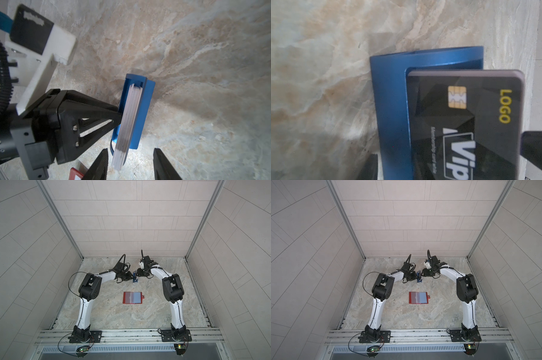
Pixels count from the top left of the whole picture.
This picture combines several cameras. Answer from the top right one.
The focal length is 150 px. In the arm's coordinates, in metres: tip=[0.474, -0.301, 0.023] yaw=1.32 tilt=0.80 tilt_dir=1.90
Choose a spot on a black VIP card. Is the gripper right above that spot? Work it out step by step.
Black VIP card: at (467, 129)
Going straight down, the gripper lands at: (393, 161)
Offset right in the image ~ 0.017 m
Offset up in the image ~ 0.025 m
Image right, in the arm's axes = (cos(yaw), sin(yaw)) = (cos(1.32), sin(1.32)) = (0.248, 0.969)
Image up, in the arm's axes = (-sin(yaw), cos(yaw)) = (-0.969, 0.248)
Move = offset right * image right + offset up * image up = 0.017 * (0.248, 0.969) + 0.025 * (-0.969, 0.248) = (-0.020, 0.023) m
Goal = tip + move = (0.474, -0.301) + (-0.020, 0.023) = (0.454, -0.278) m
Length of the move = sqrt((-0.020)**2 + 0.023**2) = 0.030 m
Lined up (within 0.02 m)? 0.030 >= 0.02, so no
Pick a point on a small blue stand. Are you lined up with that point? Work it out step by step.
Small blue stand: at (391, 105)
Going straight down, the gripper lands at: (393, 161)
Offset right in the image ~ -0.006 m
Offset up in the image ~ 0.034 m
Image right, in the arm's axes = (cos(yaw), sin(yaw)) = (cos(1.32), sin(1.32)) = (0.248, 0.969)
Image up, in the arm's axes = (-sin(yaw), cos(yaw)) = (-0.969, 0.248)
Move = offset right * image right + offset up * image up = -0.006 * (0.248, 0.969) + 0.034 * (-0.969, 0.248) = (-0.034, 0.003) m
Goal = tip + move = (0.474, -0.301) + (-0.034, 0.003) = (0.440, -0.298) m
Length of the move = sqrt((-0.034)**2 + 0.003**2) = 0.034 m
Lined up (within 0.02 m)? 0.034 >= 0.02, so no
